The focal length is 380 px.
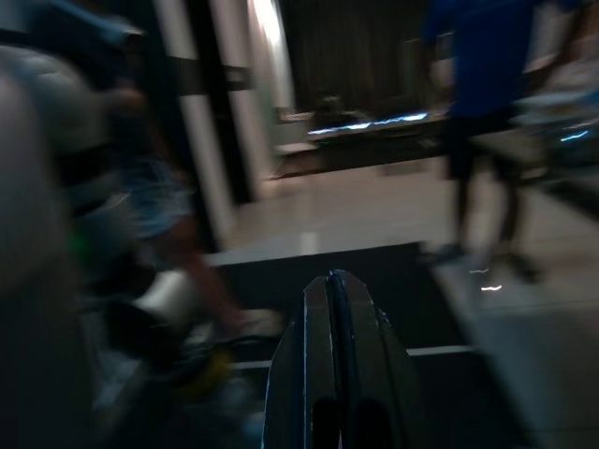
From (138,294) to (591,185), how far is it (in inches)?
38.77

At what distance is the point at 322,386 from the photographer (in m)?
0.072

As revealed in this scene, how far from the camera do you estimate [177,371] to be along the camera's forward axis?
1.141 feet

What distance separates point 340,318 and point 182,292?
0.966 feet

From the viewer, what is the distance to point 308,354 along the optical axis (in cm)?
7.7

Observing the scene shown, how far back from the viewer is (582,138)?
888 millimetres

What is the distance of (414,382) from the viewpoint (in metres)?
0.076

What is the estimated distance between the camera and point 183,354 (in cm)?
34.6

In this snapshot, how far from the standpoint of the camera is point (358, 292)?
9.3 centimetres

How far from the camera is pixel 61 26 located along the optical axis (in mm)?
986

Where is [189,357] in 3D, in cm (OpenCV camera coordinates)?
(-10.2, 13.0, 34.9)

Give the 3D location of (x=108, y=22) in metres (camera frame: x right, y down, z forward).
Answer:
(-0.519, -0.528, 1.020)

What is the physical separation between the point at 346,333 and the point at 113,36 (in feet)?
3.870

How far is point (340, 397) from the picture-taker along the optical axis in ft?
0.239

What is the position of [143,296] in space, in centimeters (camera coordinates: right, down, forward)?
(-13.7, 6.8, 33.1)
